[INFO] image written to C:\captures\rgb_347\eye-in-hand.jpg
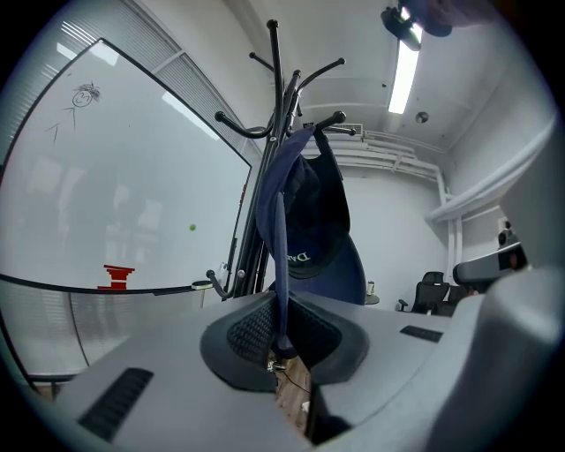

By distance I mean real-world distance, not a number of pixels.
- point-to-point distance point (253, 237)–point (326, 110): 2.53 metres.
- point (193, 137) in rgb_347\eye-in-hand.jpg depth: 0.51 metres.
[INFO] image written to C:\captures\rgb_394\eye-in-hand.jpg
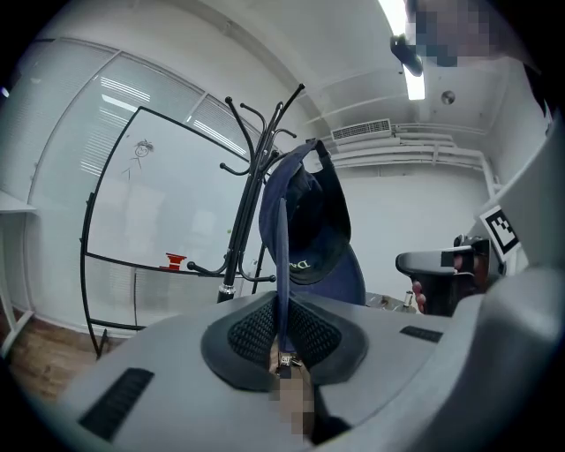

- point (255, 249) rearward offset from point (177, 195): 0.41 metres.
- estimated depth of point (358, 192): 2.05 metres.
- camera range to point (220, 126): 1.06 metres.
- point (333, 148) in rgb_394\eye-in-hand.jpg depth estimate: 2.19 metres.
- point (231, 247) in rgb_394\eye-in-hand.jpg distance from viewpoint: 0.37 metres.
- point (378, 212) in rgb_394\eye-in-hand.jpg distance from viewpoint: 1.78 metres.
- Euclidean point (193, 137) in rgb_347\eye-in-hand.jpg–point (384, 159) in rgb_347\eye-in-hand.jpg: 2.44 metres.
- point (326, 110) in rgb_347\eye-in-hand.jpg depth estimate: 1.68 metres.
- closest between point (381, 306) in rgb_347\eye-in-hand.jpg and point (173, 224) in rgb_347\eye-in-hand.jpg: Point (173, 224) in rgb_347\eye-in-hand.jpg.
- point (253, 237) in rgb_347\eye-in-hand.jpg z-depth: 0.20 metres.
